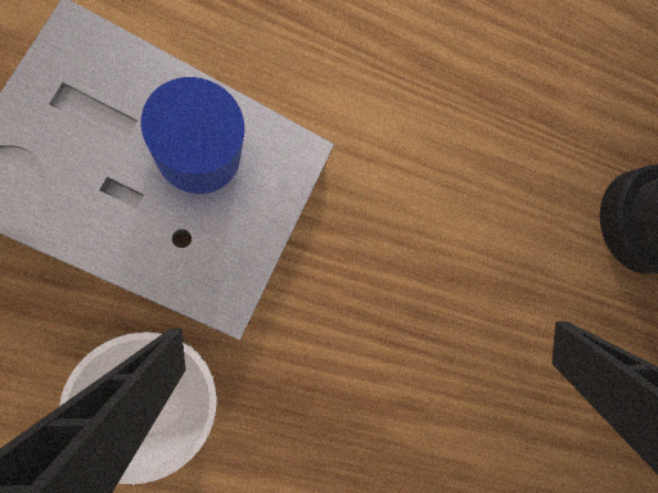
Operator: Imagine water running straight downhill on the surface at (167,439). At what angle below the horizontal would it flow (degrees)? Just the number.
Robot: 46
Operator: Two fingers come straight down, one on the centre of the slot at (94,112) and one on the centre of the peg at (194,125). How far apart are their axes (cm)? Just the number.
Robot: 6.4
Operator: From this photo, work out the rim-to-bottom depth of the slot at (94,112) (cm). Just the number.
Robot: 0.5
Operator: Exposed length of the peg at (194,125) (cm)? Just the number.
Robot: 5.1
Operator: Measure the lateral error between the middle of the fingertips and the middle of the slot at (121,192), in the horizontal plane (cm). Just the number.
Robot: 12.5
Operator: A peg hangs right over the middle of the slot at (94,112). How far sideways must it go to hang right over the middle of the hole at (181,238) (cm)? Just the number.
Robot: 9.1
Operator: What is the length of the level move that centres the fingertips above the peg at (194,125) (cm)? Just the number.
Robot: 11.6
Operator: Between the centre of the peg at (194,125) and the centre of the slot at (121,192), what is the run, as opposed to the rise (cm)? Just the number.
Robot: 5.1
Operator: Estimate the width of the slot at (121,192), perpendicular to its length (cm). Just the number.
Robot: 1.0
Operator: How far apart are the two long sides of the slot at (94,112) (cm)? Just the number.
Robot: 1.6
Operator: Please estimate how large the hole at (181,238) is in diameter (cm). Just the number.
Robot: 1.2
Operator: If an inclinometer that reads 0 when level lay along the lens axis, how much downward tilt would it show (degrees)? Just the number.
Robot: 76
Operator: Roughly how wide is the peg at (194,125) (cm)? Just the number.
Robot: 5.2
